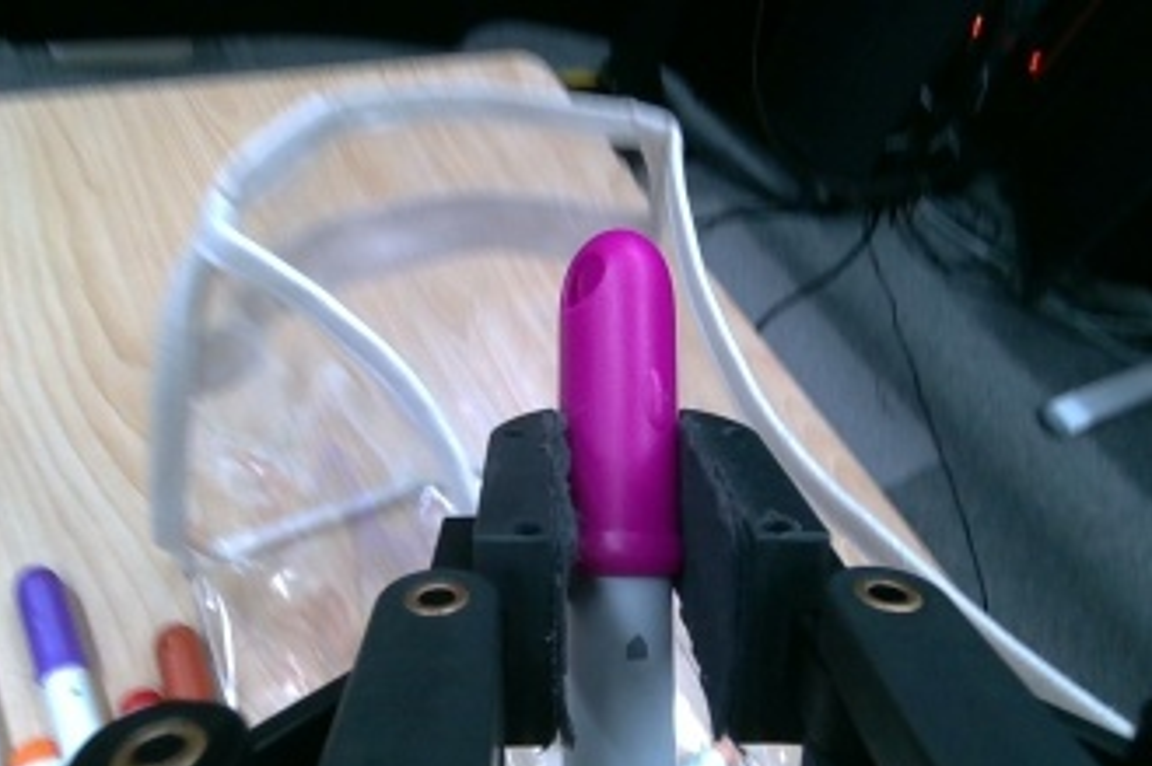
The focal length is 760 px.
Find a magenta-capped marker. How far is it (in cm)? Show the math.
Position in the image: (614, 376)
Endpoints: (561, 406), (673, 402)
Size in the image = sqrt((673 - 561)^2 + (406 - 402)^2) = 112 px
True size: about 1.6 cm
Depth = focal length * true size / size in the image = 760 * 1.6 / 112 = 10.9 cm
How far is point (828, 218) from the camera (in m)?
1.72
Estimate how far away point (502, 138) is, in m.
0.54
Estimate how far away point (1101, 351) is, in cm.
168.1
